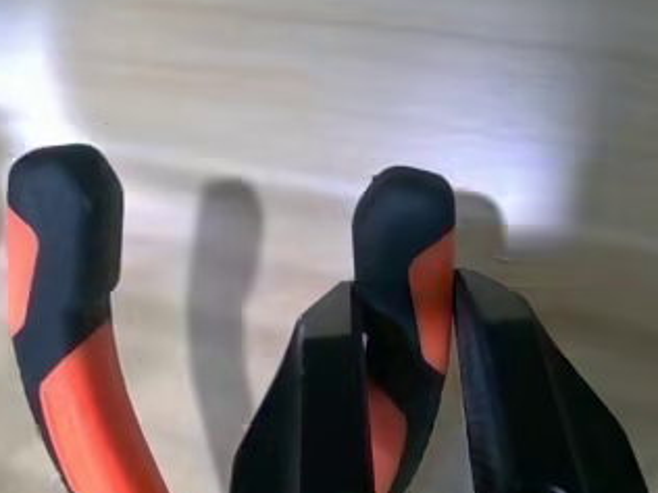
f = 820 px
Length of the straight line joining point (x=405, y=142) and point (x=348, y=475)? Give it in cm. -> Approximately 11.0 centimetres.
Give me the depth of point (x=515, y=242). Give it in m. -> Approximately 0.176 metres.
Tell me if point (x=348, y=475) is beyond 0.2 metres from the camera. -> Nope.
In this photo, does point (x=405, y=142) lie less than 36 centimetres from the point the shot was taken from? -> Yep.
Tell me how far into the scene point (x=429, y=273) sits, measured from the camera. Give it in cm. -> Approximately 12.5 centimetres.
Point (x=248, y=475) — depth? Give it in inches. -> Approximately 3.7 inches.
